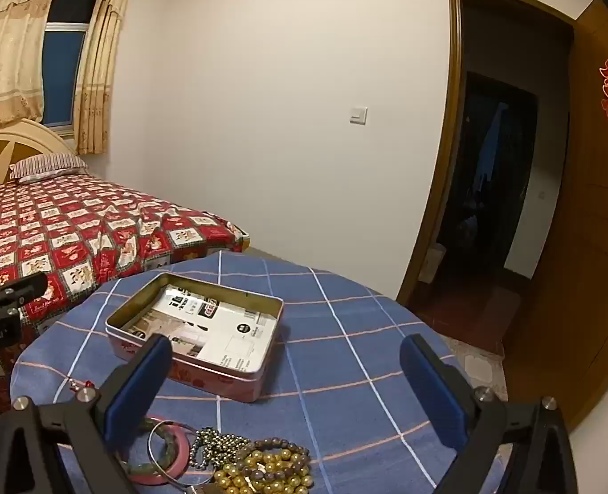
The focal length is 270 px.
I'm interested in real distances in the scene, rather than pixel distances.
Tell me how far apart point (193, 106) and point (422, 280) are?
2.24m

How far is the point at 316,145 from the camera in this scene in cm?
145.6

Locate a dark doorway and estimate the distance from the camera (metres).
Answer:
(493, 177), 2.318 metres

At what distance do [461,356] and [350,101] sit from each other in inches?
60.24

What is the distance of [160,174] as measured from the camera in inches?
84.69

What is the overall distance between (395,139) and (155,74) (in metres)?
2.19

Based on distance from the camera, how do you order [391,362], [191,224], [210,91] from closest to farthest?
[391,362], [191,224], [210,91]

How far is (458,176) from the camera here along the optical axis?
8.262 feet

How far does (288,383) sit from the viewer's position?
0.29 meters

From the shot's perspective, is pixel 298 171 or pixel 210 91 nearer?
pixel 298 171

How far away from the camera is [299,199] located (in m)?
1.60

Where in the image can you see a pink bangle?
[182, 456]

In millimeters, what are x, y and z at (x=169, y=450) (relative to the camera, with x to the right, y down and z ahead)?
(-114, 177, 166)

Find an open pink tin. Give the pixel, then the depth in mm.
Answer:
(211,378), 246 mm

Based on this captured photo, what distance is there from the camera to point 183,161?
1964 millimetres

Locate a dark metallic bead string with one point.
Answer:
(211,444)

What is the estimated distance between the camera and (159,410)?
0.706 feet

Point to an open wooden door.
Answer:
[603,221]

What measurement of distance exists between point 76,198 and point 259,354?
3.654ft

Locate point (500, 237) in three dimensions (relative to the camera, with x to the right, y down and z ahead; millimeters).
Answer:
(2154, -125, 2417)

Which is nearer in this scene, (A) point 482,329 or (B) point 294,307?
(B) point 294,307

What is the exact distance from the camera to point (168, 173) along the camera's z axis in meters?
2.10

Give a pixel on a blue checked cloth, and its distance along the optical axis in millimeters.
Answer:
(358, 356), 349 millimeters
